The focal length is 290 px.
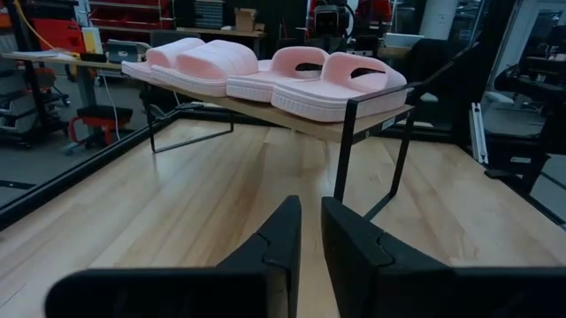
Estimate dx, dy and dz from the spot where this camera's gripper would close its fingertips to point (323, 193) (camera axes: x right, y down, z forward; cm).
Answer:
(5.2, 3.2, 36.0)

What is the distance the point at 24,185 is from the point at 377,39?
245.9 centimetres

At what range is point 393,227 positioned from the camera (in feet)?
1.303

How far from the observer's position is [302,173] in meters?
0.529

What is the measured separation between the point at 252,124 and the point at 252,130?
4.7 centimetres

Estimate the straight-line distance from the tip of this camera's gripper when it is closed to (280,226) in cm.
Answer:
3.4

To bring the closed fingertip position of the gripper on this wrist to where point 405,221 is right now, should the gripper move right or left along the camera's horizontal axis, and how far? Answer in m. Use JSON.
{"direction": "right", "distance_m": 0.164}

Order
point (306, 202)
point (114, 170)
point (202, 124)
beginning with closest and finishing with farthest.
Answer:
point (306, 202) < point (114, 170) < point (202, 124)

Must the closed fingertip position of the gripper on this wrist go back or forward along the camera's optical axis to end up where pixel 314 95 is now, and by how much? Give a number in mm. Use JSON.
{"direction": "forward", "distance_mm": 169}

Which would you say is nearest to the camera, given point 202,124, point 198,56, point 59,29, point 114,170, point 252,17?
point 198,56

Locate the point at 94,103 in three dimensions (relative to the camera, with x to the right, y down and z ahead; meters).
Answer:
(-1.785, -0.541, 2.655)

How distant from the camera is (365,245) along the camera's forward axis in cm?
6.7

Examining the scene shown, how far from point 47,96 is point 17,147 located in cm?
52.9

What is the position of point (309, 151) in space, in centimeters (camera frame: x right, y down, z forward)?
(5.2, -2.2, 62.3)

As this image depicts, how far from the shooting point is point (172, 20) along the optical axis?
4761 mm

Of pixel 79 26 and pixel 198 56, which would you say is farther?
pixel 79 26

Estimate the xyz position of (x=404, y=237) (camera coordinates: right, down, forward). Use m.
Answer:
(0.160, 0.101, 0.381)

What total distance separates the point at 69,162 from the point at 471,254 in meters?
2.766

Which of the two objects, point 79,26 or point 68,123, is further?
point 68,123

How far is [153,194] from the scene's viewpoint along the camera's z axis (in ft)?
1.429

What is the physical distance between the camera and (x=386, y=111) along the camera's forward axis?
0.361m

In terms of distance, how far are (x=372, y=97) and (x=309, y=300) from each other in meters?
0.215

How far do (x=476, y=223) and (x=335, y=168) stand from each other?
9.58 inches

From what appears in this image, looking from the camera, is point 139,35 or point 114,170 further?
point 139,35

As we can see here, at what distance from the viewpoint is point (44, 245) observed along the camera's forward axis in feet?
1.070

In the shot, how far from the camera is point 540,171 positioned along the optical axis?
0.734 meters

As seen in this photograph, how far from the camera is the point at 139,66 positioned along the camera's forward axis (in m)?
0.411
